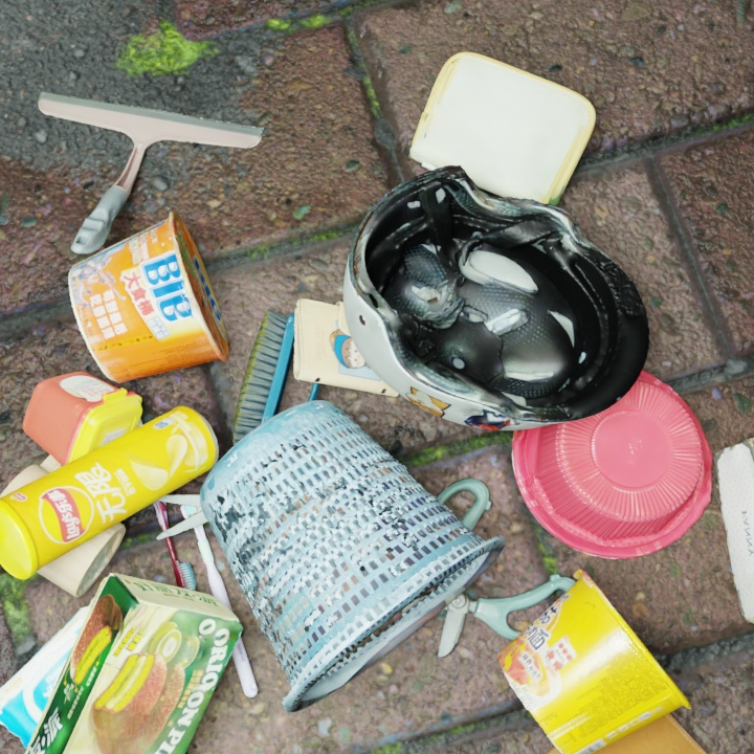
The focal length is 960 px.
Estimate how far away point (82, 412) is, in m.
0.87
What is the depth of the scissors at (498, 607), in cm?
91.0
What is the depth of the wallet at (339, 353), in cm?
93.6
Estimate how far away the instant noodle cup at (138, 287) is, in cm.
91.4
